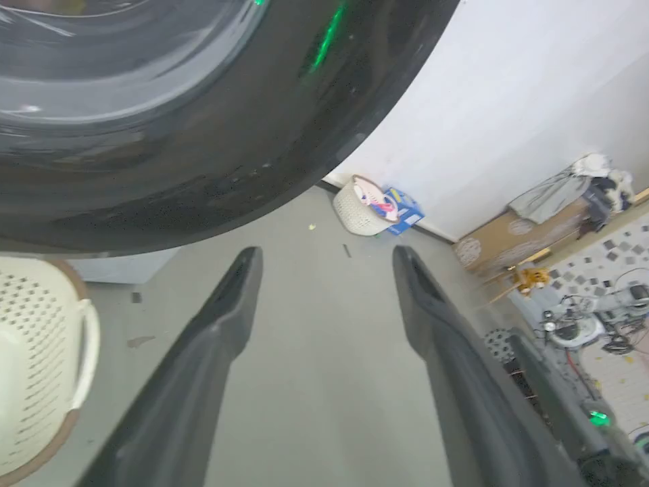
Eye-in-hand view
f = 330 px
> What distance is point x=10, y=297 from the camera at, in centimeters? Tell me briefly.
Point x=10, y=297 is at a depth of 38.2 cm.
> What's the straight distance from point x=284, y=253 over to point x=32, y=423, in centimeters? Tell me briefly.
Going straight from point x=284, y=253 to point x=32, y=423 covers 70.5 cm.
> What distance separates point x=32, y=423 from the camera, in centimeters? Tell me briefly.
From the viewpoint of this photo, point x=32, y=423 is 35.1 cm away.
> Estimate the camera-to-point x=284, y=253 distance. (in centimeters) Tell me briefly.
The estimated depth of point x=284, y=253 from the camera is 100.9 cm.
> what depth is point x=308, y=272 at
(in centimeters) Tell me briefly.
From the lens, point x=308, y=272 is about 105.0 cm away.
